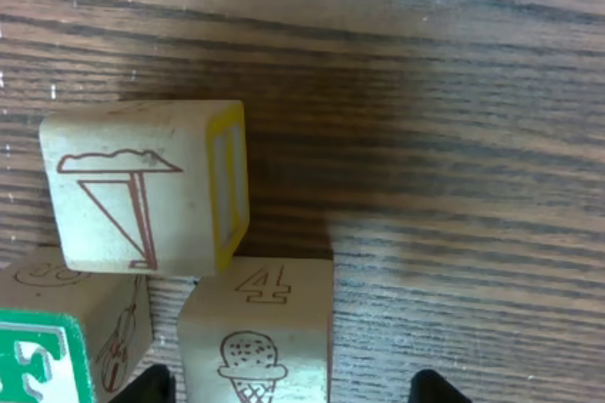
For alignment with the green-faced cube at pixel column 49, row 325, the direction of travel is left.
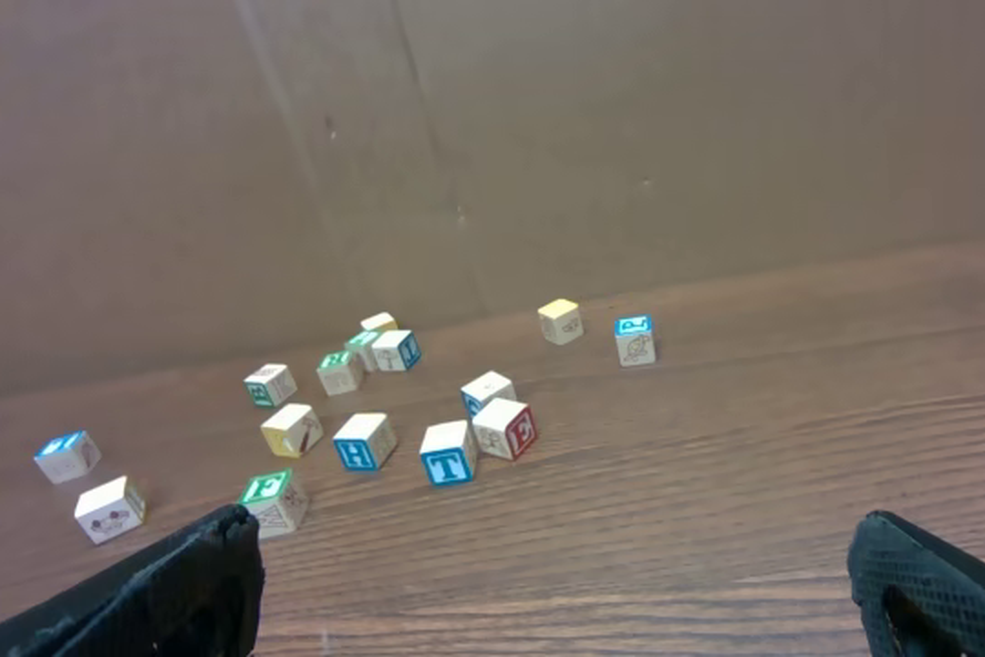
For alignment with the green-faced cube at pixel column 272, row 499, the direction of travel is left.
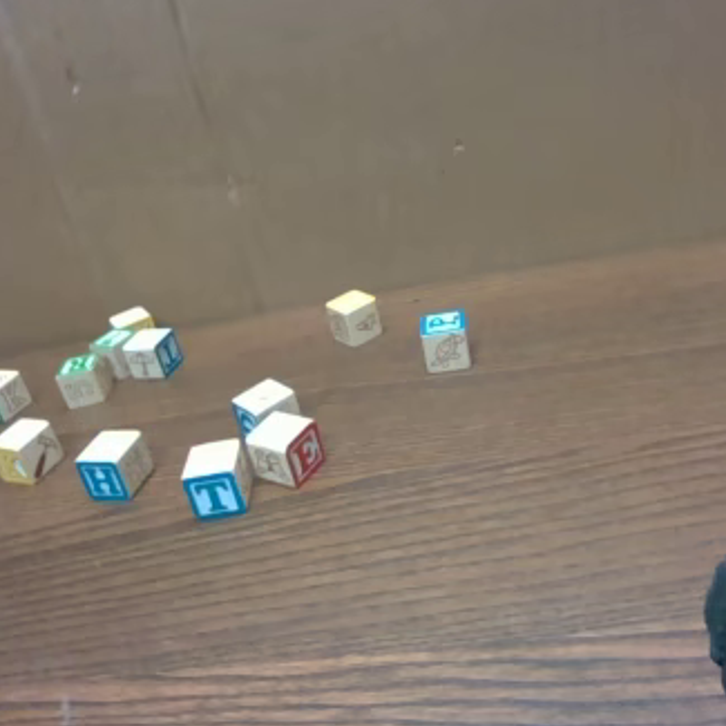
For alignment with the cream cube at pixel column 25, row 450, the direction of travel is left.
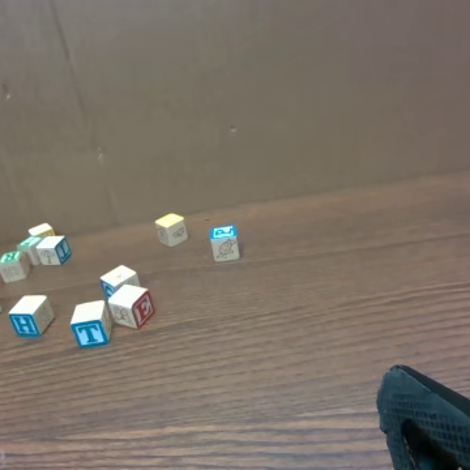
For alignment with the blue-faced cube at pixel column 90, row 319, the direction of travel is left.
